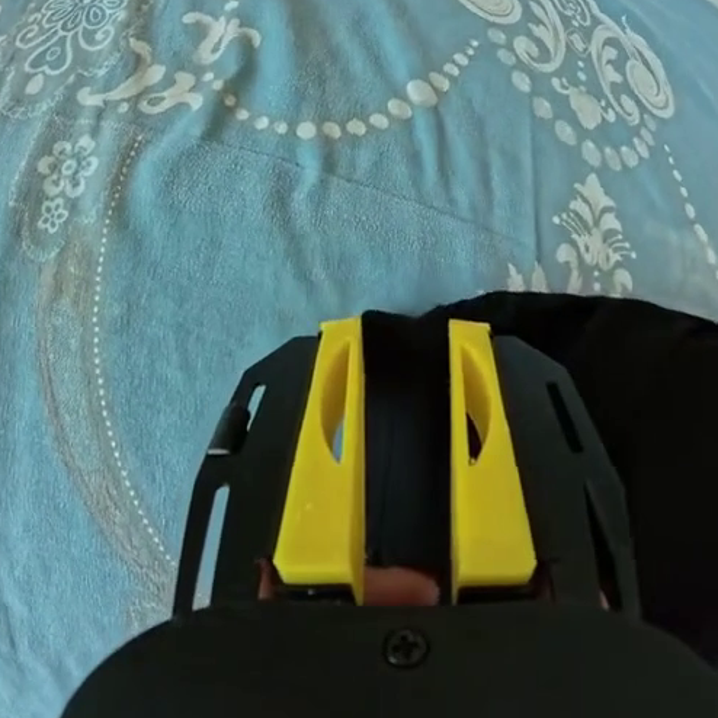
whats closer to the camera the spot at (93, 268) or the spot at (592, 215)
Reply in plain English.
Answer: The spot at (93, 268).
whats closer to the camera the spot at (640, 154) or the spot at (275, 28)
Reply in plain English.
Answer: The spot at (275, 28).
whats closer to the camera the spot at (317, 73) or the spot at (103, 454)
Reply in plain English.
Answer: The spot at (103, 454).
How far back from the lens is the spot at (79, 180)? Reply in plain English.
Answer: The camera is 6.8 in from the spot at (79, 180).
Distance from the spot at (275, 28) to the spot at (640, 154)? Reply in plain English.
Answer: Approximately 10.9 in.
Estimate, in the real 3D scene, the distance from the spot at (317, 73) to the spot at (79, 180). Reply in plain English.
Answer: 5.6 in
